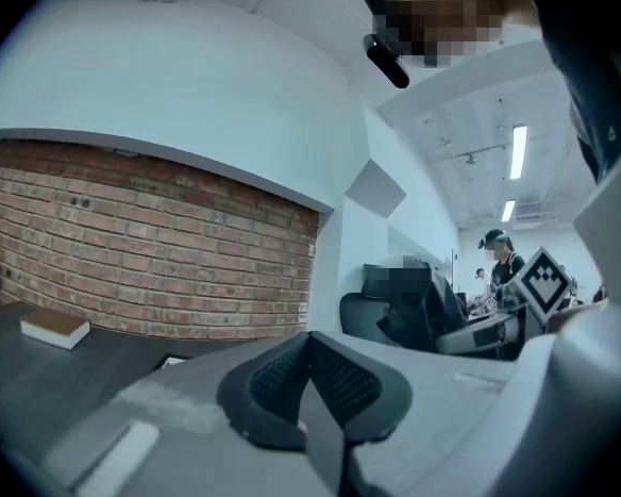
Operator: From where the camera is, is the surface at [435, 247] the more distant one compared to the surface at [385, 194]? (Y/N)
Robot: Y
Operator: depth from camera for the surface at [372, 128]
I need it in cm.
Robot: about 69.2 cm
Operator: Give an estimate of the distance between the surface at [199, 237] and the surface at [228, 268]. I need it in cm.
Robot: about 16.2 cm
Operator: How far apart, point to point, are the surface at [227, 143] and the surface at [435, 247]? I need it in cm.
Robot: about 226.6 cm
